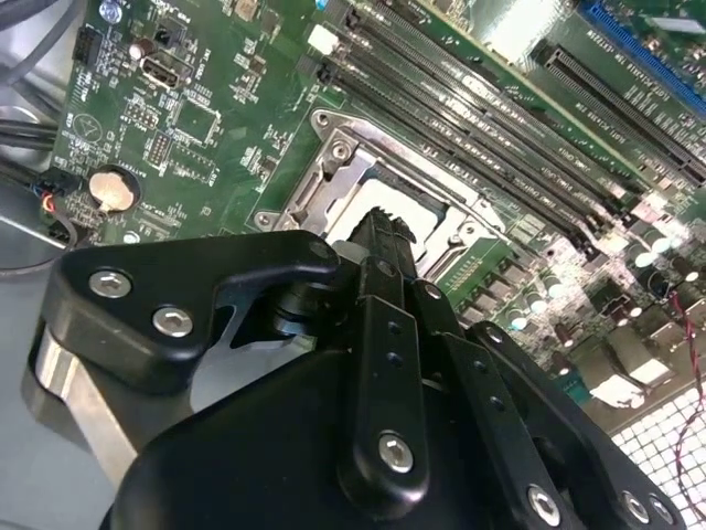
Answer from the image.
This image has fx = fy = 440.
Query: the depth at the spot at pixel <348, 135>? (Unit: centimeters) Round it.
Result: 18 centimeters
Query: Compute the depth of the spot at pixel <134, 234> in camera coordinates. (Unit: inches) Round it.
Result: 9 inches
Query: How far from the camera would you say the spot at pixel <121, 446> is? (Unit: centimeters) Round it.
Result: 6 centimeters
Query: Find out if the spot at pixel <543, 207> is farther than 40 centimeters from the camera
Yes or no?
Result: no
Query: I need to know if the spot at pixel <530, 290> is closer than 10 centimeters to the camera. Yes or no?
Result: no
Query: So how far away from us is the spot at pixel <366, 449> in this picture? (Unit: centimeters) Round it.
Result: 6 centimeters
